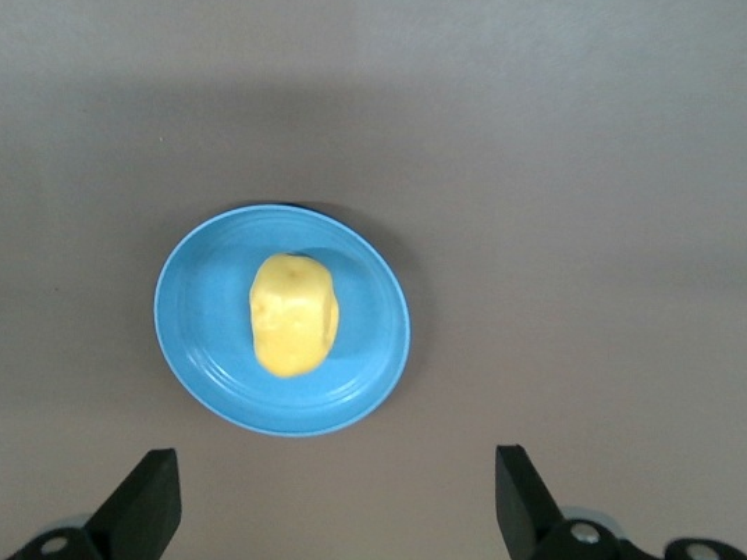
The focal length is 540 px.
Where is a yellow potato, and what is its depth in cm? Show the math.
Pixel: (294, 307)
Edge pixels: (291, 255), (298, 374)
Size in the image = √((298 - 291)² + (374 - 255)²) = 119 px
Real size ≈ 8.8 cm
Depth = focal length · real size / size in the image = 540 · 8.8 / 119 = 39.9 cm
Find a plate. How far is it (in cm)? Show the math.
Pixel: (201, 300)
Edge pixels: (155, 320), (408, 320)
Size in the image = 408 - 155 = 253 px
Real size ≈ 20.0 cm
Depth = focal length · real size / size in the image = 540 · 20.0 / 253 = 42.7 cm
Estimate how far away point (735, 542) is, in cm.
48.2
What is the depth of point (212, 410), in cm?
47.4
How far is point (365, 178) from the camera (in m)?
0.39
